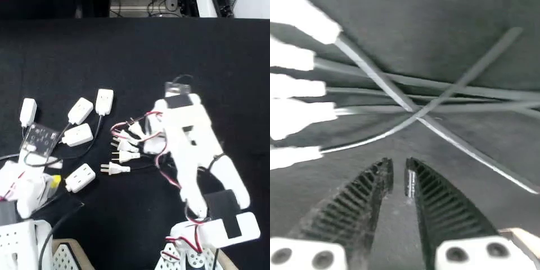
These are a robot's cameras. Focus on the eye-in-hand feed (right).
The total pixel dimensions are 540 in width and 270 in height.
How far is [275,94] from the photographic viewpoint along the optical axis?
5.44 inches

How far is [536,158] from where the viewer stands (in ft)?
0.532

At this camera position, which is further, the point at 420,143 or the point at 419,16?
the point at 420,143

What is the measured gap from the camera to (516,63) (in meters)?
0.128

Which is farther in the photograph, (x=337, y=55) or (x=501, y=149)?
(x=501, y=149)

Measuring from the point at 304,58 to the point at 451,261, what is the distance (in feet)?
0.366

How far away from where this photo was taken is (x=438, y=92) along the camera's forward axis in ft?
0.450

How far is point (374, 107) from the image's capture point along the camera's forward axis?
144 mm

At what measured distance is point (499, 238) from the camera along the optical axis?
79mm

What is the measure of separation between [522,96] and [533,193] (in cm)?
8.3

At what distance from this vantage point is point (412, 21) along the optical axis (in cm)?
11.8

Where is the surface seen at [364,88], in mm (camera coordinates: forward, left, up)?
(138, 22, 25)

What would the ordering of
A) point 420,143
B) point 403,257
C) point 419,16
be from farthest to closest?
1. point 403,257
2. point 420,143
3. point 419,16

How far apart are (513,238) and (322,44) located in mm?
202

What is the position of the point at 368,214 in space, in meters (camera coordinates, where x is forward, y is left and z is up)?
(0.094, 0.013, -0.029)

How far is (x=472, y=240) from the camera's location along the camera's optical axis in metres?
0.078

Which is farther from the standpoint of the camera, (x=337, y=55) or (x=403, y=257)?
(x=403, y=257)

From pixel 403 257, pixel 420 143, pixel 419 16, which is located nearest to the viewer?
pixel 419 16

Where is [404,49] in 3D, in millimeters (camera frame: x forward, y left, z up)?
(126, 0, 42)

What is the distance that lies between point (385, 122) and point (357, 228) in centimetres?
7.4

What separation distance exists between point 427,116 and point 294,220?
0.446ft

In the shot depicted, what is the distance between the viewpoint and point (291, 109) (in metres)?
0.145

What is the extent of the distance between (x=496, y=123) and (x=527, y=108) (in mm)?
19
